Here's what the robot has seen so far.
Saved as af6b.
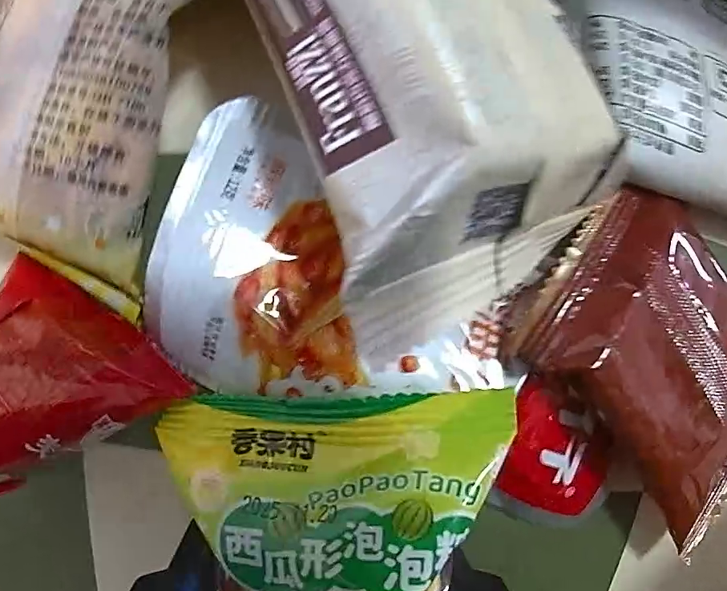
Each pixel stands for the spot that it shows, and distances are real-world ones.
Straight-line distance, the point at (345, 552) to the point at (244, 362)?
4.5 cm

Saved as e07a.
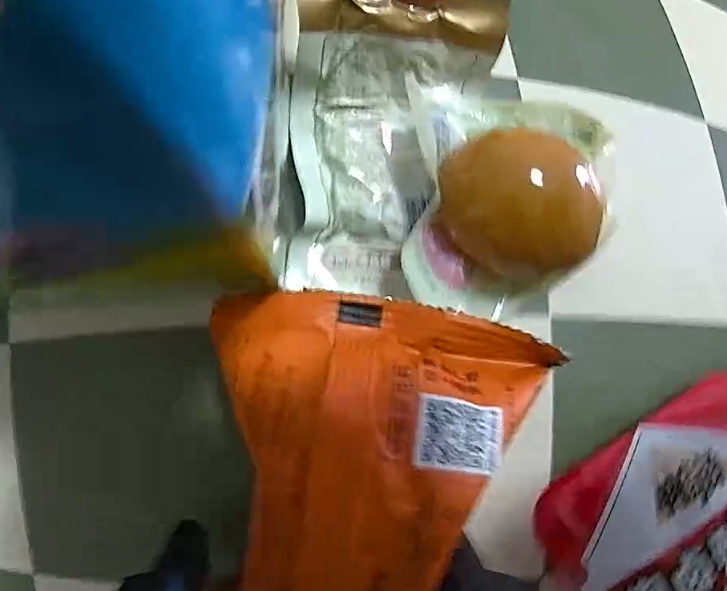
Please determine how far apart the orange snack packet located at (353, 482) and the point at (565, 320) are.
6.8 cm

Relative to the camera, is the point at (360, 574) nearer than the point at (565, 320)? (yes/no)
Yes

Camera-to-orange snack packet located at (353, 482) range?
9.1 cm

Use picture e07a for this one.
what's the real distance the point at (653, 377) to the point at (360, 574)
9.4 cm

